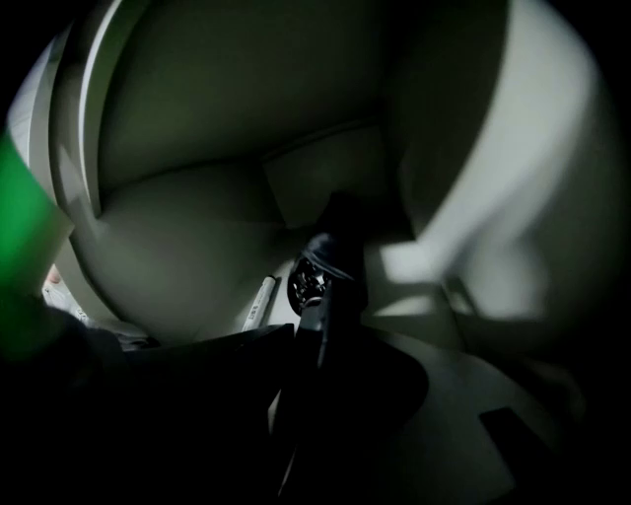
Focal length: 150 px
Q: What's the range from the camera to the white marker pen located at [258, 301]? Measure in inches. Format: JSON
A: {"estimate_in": 6.7}
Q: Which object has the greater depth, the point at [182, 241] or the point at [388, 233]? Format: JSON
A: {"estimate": "point at [388, 233]"}
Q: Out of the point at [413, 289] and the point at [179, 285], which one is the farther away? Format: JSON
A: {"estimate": "point at [179, 285]"}
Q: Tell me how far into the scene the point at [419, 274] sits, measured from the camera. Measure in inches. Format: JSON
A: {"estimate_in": 5.6}
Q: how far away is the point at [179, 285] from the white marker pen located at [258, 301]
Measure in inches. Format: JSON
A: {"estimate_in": 4.8}
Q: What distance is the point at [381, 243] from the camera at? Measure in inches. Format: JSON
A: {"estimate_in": 8.5}
